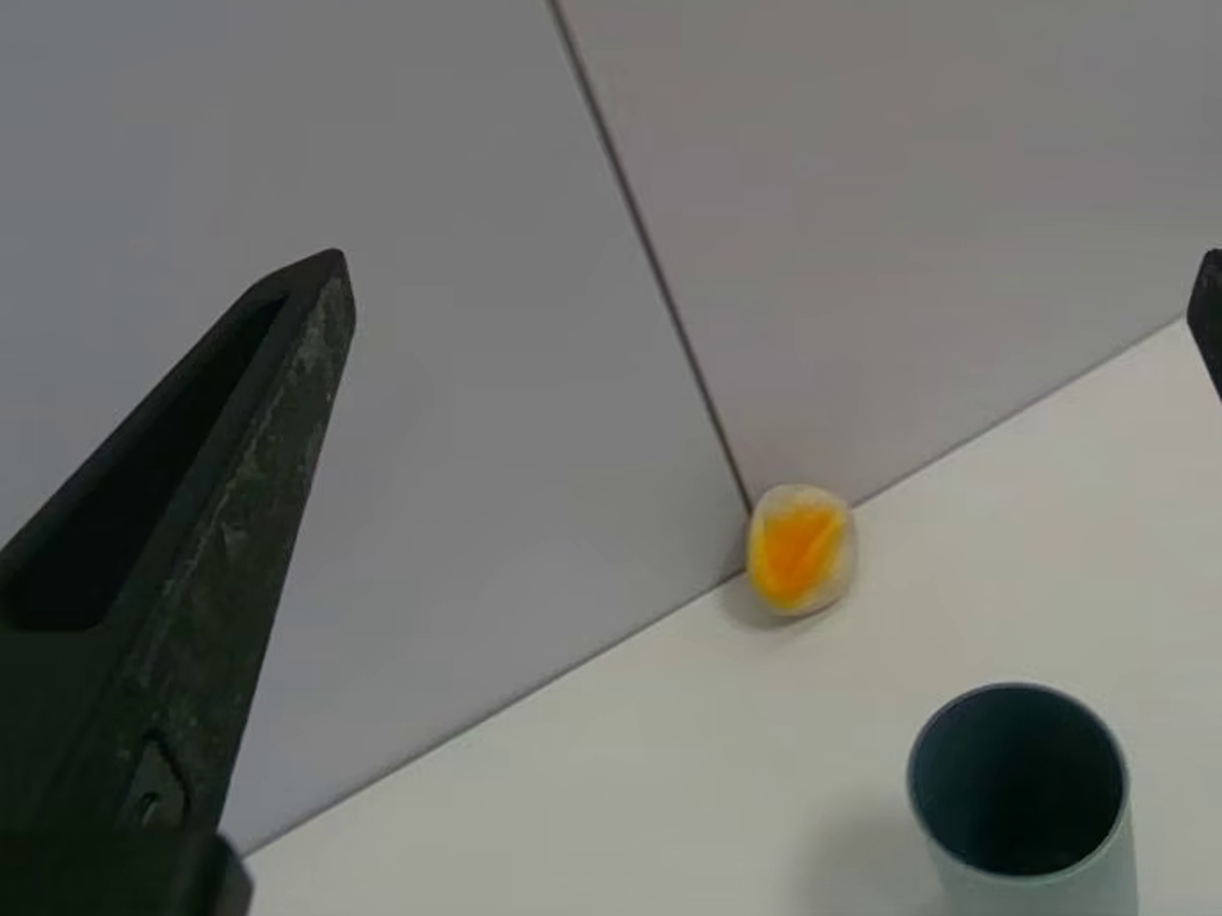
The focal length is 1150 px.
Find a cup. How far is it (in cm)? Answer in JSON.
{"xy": [1016, 778], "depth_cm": 43.0}
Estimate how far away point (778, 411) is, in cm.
58.7
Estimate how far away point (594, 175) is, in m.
0.483
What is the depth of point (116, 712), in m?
0.070
